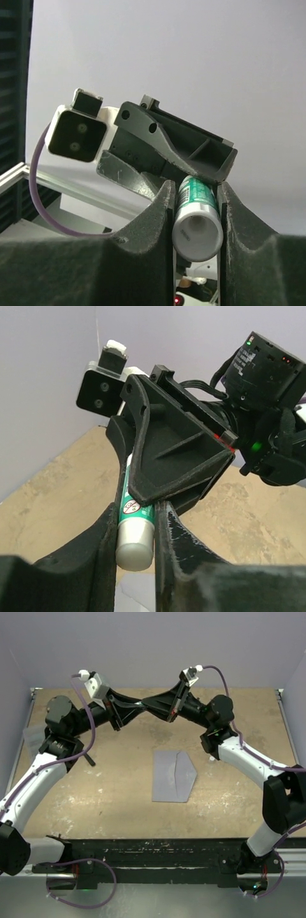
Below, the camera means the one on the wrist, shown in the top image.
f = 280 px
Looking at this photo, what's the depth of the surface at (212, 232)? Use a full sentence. The distance between the lens and the surface at (212, 232) is 103 millimeters.
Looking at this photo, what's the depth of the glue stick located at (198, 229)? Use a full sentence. The distance between the lens and the glue stick located at (198, 229) is 105 millimeters.
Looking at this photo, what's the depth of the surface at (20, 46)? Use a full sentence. The distance between the lens and the surface at (20, 46) is 2496 millimeters.
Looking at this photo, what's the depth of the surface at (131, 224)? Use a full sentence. The distance between the lens and the surface at (131, 224) is 95 millimeters.
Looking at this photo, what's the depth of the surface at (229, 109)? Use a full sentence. The distance between the lens and the surface at (229, 109) is 677 millimeters.
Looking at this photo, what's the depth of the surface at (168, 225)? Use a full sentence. The distance between the lens and the surface at (168, 225) is 103 millimeters.
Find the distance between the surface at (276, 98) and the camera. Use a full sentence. The depth at the surface at (276, 98) is 623 millimeters.
